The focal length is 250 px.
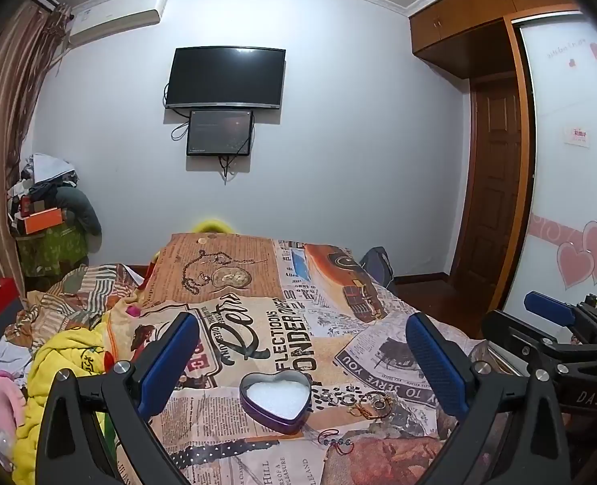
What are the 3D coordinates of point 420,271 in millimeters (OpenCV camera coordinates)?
(1138, 270, 2112)

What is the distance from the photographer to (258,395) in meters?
0.294

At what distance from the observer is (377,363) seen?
41.1 centimetres

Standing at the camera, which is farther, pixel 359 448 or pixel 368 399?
pixel 368 399

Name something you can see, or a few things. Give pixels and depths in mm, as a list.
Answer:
- smaller monitor [219, 132]: 1344 mm
- newsprint cloth [261, 332]: 445 mm
- large TV [225, 82]: 1256 mm

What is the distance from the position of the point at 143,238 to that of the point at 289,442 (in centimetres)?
165.9

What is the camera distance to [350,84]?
4.897ft

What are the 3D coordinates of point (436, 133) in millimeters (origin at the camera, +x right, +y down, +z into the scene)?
(1188, -947, 1756)

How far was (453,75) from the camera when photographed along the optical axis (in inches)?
64.04

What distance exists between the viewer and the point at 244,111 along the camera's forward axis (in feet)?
4.412

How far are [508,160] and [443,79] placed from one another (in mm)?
957

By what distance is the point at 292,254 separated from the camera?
3.093 ft

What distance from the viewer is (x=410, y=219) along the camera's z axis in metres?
1.921

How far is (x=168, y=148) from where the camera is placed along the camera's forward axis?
1360 mm

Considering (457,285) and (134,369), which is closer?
(134,369)

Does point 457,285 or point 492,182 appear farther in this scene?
point 457,285

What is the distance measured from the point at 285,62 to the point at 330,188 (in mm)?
942

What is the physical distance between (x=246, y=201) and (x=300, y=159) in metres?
0.450
